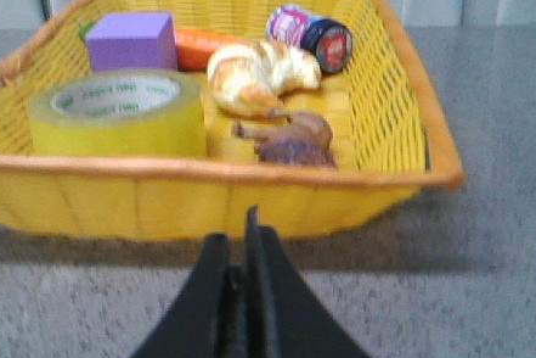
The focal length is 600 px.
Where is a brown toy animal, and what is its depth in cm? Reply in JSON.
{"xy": [300, 141], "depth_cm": 35.3}
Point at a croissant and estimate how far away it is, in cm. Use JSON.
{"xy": [249, 71], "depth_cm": 46.5}
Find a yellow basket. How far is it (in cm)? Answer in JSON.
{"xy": [79, 196], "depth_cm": 29.7}
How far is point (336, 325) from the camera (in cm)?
8.0
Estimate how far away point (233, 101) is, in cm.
46.1
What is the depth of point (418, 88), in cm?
35.5
